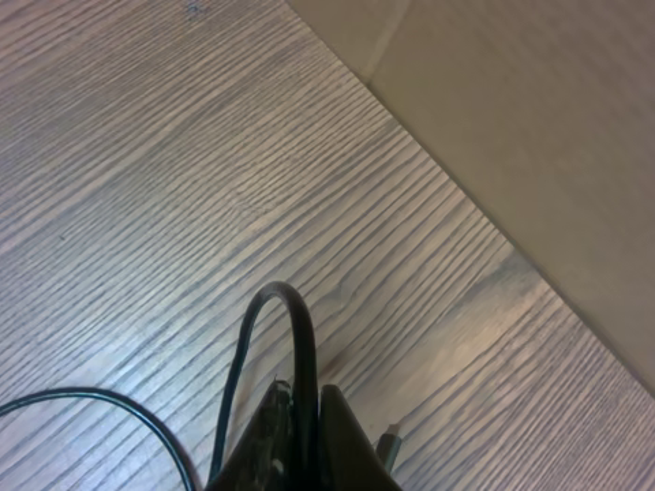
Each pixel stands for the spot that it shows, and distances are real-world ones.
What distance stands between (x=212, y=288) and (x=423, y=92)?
17.9 cm

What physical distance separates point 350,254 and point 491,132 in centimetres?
11.1

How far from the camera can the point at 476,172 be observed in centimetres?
29.2

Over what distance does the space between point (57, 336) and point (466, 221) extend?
263mm

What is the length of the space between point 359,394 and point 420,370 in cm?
4.2

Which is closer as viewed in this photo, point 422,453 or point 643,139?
point 643,139

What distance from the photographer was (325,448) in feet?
0.218

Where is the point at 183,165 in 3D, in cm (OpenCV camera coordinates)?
(-9.1, -5.0, 27.6)

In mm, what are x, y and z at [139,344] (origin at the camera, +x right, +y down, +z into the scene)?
(-107, 56, 249)

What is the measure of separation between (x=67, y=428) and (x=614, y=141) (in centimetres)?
31.2

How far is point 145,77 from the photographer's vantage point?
0.930 feet

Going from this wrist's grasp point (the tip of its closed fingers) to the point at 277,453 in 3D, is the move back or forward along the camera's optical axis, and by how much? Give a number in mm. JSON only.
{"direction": "back", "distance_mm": 32}

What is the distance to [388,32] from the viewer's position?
0.872 feet

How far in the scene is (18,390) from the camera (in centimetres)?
23.2

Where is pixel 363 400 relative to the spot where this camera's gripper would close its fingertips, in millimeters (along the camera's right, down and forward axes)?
(25, 59, 173)

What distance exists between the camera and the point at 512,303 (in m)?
0.300

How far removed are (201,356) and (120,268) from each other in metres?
0.070

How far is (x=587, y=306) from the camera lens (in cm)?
29.5

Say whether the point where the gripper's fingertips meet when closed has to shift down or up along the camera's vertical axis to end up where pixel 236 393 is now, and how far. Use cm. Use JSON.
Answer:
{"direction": "down", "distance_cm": 5.1}

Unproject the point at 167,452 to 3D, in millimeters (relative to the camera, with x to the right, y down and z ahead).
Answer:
(-88, 114, 241)

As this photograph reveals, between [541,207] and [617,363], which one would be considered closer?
[541,207]

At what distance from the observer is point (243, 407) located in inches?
9.98

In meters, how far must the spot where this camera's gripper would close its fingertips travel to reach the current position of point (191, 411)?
0.180

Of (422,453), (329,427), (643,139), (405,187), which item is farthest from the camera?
(405,187)

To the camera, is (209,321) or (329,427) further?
(209,321)

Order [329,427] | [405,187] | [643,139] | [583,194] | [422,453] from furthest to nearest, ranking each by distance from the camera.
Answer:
[405,187], [422,453], [583,194], [643,139], [329,427]

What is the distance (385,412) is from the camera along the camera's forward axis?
269 millimetres
